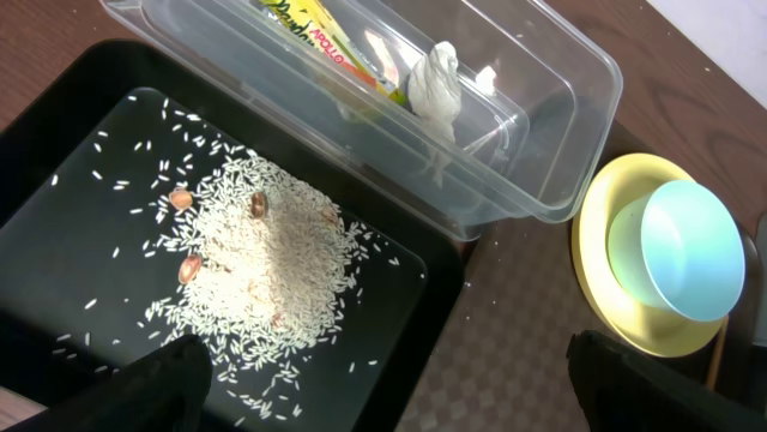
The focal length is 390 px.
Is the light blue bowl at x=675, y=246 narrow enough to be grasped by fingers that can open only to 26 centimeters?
Yes
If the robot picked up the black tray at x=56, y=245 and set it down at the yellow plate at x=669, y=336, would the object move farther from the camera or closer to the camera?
Farther
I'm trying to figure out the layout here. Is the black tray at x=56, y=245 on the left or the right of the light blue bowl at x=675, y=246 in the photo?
Left
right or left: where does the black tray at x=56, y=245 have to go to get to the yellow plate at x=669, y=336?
Right
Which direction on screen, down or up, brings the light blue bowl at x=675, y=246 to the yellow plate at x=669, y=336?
Down
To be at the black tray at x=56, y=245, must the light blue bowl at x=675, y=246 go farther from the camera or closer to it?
Closer
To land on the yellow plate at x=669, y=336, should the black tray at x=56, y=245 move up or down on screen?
Down
